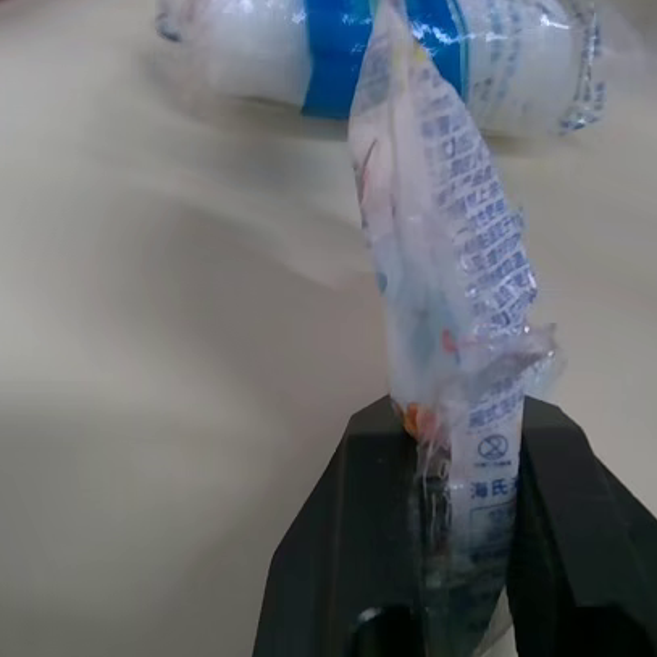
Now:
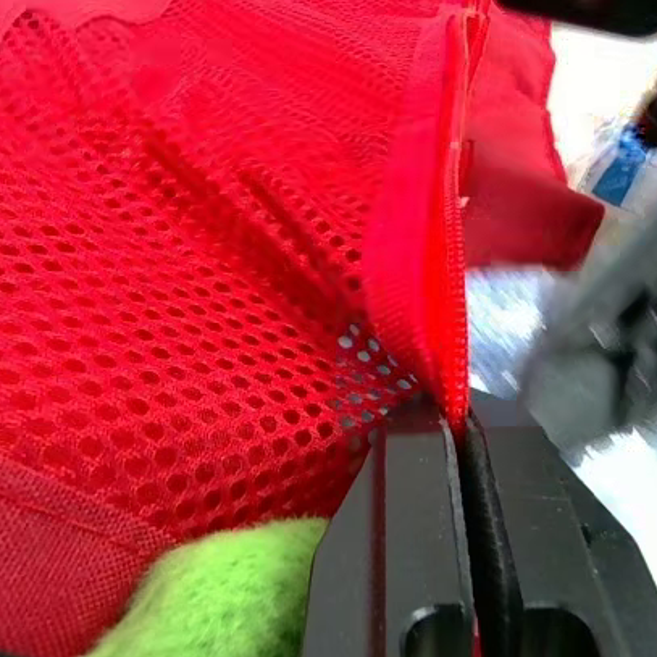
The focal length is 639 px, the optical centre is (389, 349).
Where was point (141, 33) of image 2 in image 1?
out of view
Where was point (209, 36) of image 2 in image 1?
out of view
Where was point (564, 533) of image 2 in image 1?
on the gripper
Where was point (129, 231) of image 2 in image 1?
out of view
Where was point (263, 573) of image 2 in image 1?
out of view
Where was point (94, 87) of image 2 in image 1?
out of view
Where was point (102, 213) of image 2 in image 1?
out of view
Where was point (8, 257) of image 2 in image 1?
out of view
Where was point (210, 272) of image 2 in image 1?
out of view
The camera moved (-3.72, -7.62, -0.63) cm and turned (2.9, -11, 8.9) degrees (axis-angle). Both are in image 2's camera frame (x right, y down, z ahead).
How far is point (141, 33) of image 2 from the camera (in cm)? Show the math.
Match in image 1: out of view, so can't triangulate
Estimated depth ≈ 15.6 cm
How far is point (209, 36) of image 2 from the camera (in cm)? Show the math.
Match in image 1: out of view, so can't triangulate
Estimated depth ≈ 15.7 cm
